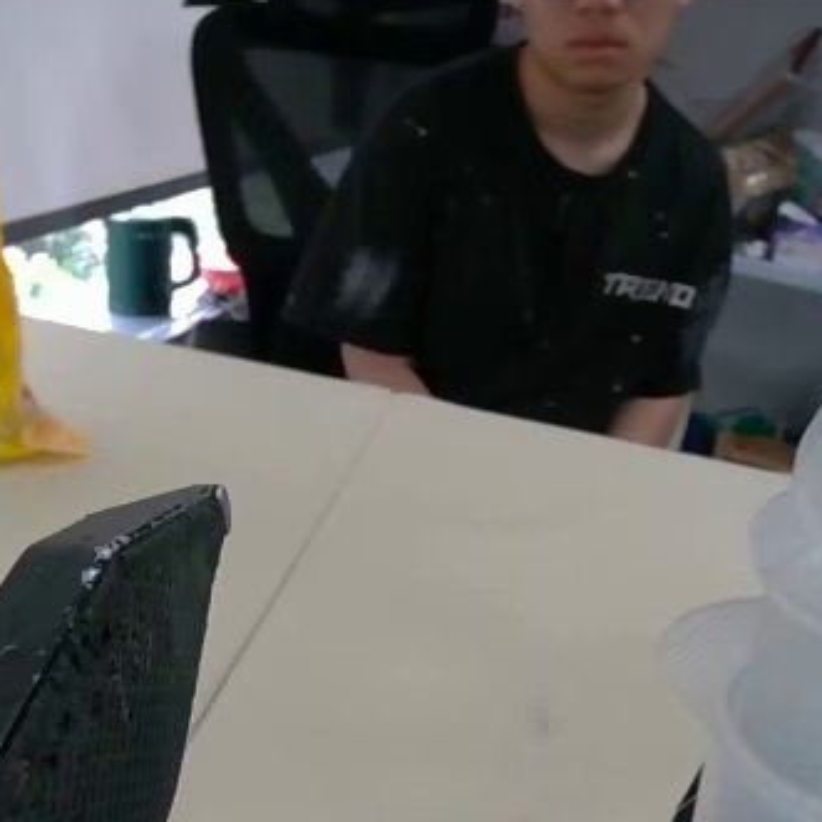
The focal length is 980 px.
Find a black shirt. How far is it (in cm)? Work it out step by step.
Pixel: (550, 294)
Endpoints: (340, 185), (725, 295)
Size in the image = √((725 - 340)² + (295 - 185)²) = 400 px
Actual size ≈ 43.1 cm
Depth = focal length · actual size / size in the image = 980 · 43.1 / 400 = 105.6 cm
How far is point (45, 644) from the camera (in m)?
0.066
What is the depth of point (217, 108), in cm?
115.9
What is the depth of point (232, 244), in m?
1.203
